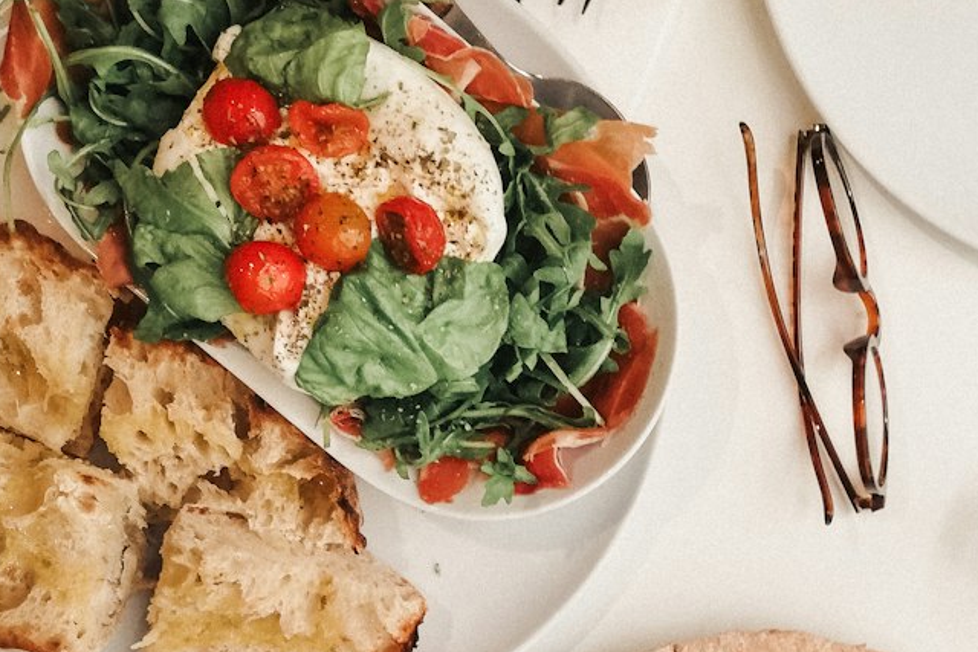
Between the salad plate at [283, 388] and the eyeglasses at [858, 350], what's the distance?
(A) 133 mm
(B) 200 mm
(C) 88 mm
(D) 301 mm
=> B
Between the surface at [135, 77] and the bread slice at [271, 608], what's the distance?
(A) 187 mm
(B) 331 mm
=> A
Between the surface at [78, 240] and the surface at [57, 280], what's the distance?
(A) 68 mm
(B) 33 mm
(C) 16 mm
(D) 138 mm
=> C
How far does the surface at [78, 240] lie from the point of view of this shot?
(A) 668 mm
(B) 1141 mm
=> A
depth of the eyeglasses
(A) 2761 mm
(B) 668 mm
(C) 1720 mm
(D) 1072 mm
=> B
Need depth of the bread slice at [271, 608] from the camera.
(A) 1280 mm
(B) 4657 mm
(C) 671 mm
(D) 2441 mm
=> C
